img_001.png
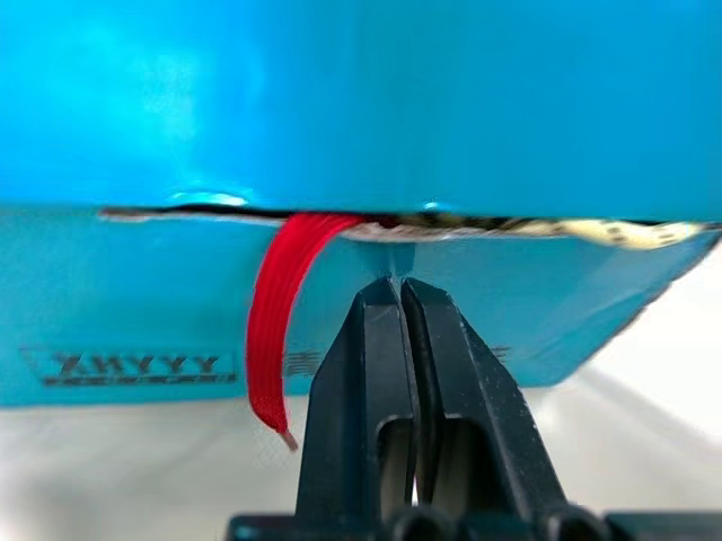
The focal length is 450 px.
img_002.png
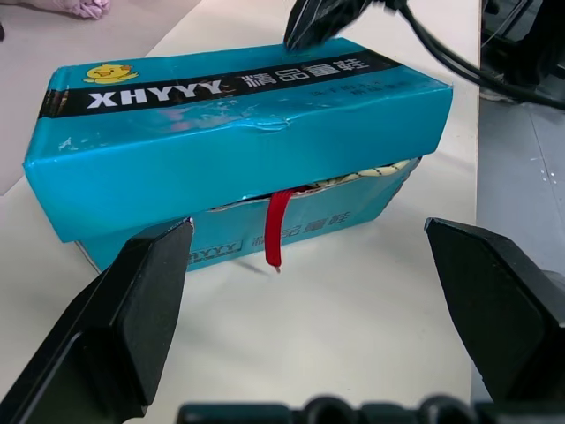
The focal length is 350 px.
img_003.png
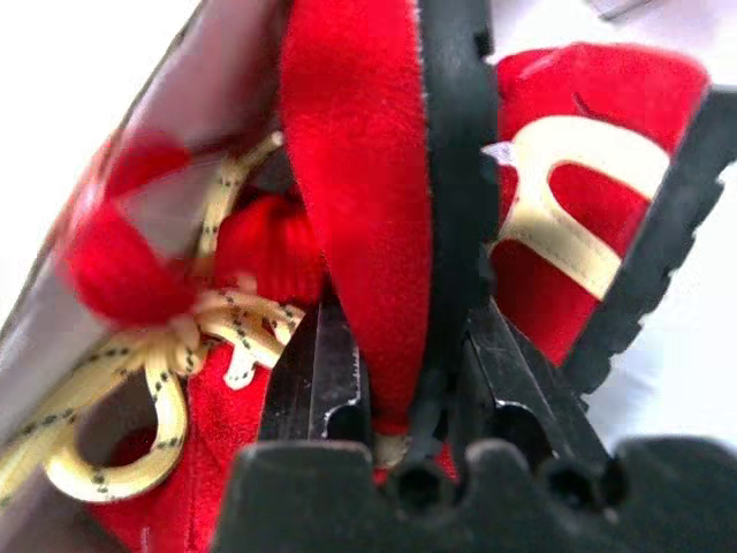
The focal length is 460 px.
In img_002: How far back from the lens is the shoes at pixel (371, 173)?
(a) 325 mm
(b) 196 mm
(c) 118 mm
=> (b) 196 mm
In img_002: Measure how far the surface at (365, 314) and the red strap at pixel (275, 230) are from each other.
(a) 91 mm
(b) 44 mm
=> (a) 91 mm
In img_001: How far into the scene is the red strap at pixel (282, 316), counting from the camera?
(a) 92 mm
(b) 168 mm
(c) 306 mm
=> (a) 92 mm
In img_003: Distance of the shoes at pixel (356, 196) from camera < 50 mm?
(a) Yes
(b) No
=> (b) No
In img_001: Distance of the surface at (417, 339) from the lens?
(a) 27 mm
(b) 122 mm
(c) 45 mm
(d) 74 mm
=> (d) 74 mm
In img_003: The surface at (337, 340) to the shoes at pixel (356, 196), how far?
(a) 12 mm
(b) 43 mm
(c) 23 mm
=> (c) 23 mm
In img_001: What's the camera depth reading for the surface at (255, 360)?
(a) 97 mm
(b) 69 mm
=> (a) 97 mm
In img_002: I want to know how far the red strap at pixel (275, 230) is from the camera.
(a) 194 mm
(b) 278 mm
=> (a) 194 mm
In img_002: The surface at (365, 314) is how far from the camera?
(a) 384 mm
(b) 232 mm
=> (b) 232 mm
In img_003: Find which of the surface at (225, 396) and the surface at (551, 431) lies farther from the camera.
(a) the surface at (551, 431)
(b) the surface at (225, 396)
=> (b) the surface at (225, 396)
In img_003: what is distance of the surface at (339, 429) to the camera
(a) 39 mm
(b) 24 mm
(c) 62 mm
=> (c) 62 mm
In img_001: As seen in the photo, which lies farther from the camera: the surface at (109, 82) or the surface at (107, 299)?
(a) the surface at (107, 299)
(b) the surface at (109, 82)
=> (a) the surface at (107, 299)
